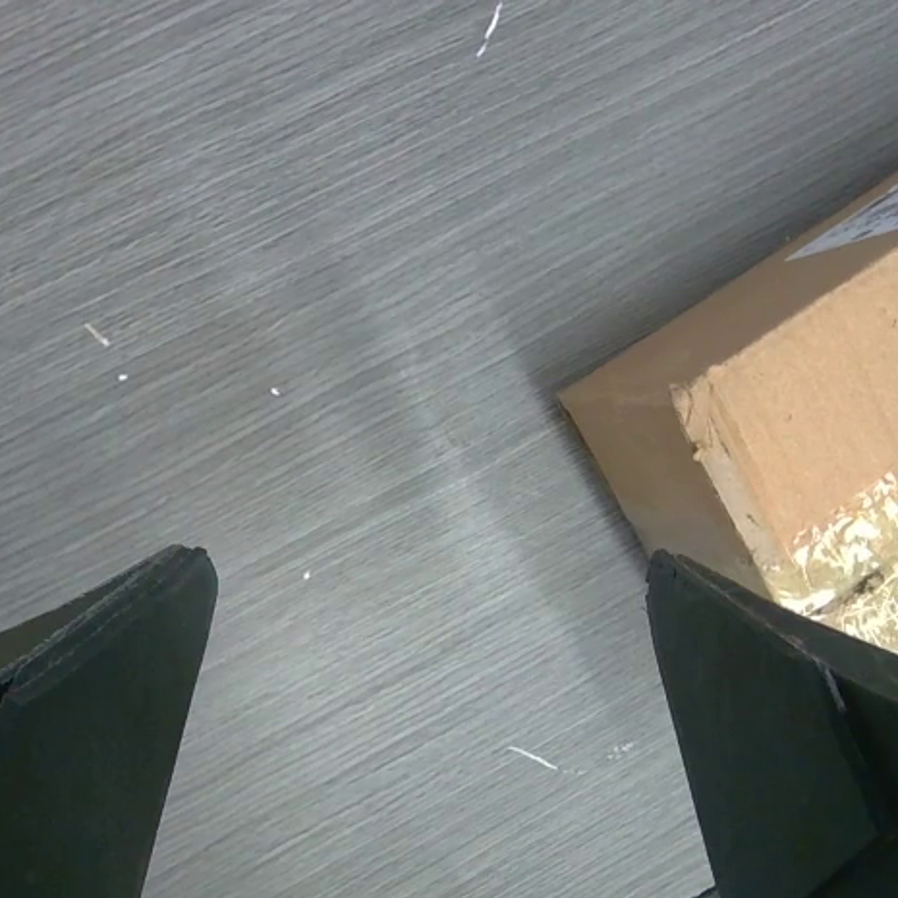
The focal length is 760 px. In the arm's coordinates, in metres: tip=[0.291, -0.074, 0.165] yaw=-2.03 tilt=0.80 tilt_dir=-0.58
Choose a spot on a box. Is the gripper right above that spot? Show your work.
Box: at (835, 433)
Going straight down, the gripper lands at: (380, 481)
Error right in the image ~ 0.123 m
Error up in the image ~ 0.023 m
Image right, in the arm's axes = (cos(yaw), sin(yaw)) = (cos(-2.03), sin(-2.03)) = (-0.443, -0.896)
Image up, in the arm's axes = (-sin(yaw), cos(yaw)) = (0.896, -0.443)
Move = error right * image right + error up * image up = 0.123 * (-0.443, -0.896) + 0.023 * (0.896, -0.443) = (-0.034, -0.120) m
New position = tip + move = (0.291, -0.074) + (-0.034, -0.120) = (0.257, -0.194) m
Length of the move = sqrt((-0.034)**2 + (-0.120)**2) = 0.125 m
Lined up (within 0.02 m)? 0.125 >= 0.02, so no
